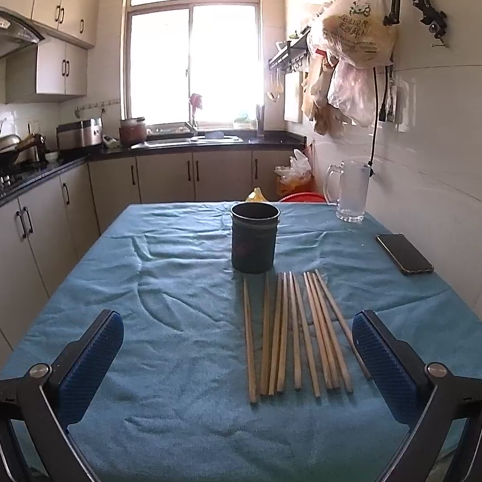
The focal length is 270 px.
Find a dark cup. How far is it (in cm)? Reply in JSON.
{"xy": [254, 221], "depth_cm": 40.7}
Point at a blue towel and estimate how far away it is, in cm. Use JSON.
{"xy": [171, 429], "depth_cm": 19.2}
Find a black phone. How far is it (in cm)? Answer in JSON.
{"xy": [407, 259], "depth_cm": 46.8}
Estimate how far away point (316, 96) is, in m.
1.054
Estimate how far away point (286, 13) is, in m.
1.608
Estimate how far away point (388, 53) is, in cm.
57.1
